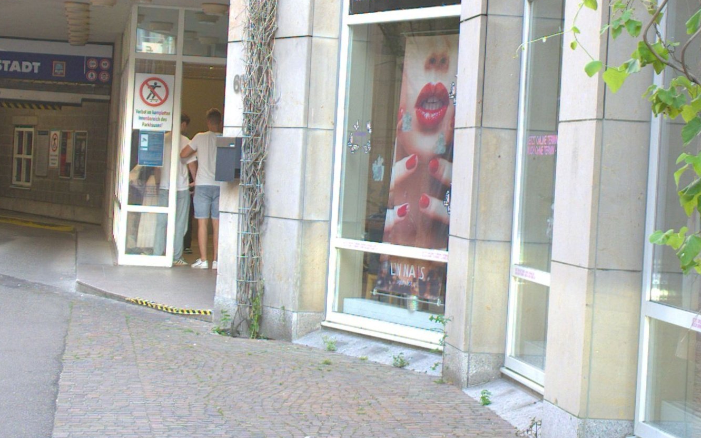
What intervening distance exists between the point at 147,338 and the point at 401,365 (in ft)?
7.96

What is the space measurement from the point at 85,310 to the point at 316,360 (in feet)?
13.1

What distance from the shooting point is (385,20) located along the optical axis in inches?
563

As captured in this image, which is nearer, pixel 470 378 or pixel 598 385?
pixel 598 385

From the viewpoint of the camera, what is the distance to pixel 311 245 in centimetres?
1474

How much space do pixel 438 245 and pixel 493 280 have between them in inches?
63.1

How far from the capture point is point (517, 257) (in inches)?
474

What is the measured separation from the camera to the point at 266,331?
15.1 metres

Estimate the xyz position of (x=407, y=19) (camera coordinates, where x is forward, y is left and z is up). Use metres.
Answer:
(14.00, -0.44, 1.54)

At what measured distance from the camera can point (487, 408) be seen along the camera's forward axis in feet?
37.7

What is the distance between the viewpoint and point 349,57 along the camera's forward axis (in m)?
14.7

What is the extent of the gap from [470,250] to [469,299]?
0.33 meters

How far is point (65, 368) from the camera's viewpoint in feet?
41.0

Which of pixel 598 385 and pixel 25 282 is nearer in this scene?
pixel 598 385

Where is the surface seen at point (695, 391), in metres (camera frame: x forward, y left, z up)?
(9.08, -1.72, -0.86)

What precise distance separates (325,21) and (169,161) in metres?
7.06

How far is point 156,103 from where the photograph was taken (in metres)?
21.3

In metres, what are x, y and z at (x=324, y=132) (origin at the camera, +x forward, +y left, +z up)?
(14.71, 0.21, 0.70)

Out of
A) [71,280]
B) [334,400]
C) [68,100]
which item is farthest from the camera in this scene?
[68,100]

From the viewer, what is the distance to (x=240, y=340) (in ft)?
49.1

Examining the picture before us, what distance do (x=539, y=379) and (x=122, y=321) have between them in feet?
18.7

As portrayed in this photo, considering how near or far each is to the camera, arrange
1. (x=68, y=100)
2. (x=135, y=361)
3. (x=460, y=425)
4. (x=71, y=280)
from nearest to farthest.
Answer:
(x=460, y=425)
(x=135, y=361)
(x=71, y=280)
(x=68, y=100)

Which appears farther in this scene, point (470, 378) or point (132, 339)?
point (132, 339)
